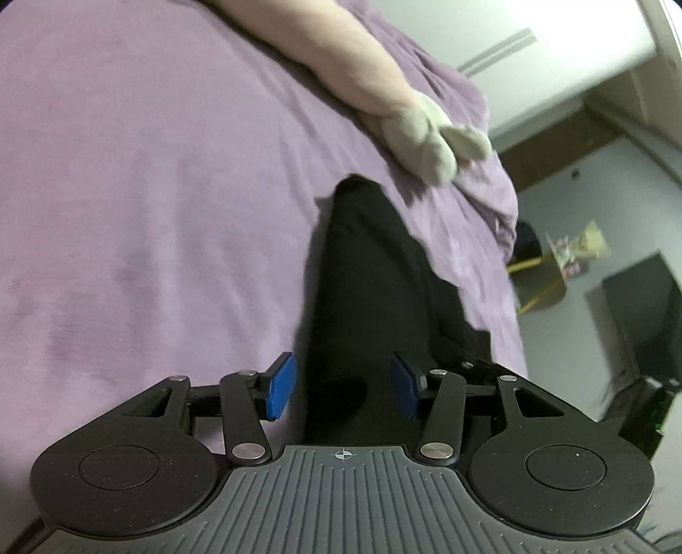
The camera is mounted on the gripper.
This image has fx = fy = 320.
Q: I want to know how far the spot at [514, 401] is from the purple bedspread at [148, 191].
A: 213 mm
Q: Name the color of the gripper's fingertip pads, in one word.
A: Blue
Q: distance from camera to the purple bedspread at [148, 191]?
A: 167 mm
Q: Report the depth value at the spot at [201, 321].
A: 165 mm
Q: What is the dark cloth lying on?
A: It is lying on a bed with a light purple cover.
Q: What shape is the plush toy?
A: It is long and rounded, like a tube, with small lobes at the end.
